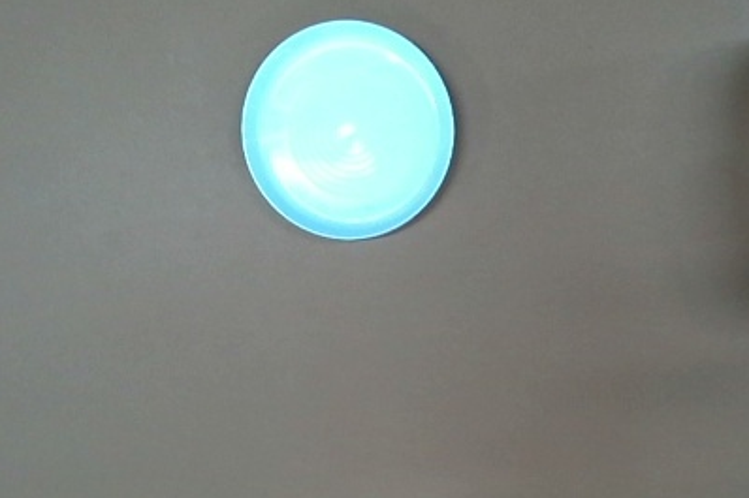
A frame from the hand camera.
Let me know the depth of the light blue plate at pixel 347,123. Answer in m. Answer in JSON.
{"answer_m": 0.642}
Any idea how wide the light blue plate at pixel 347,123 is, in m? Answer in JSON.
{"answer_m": 0.184}
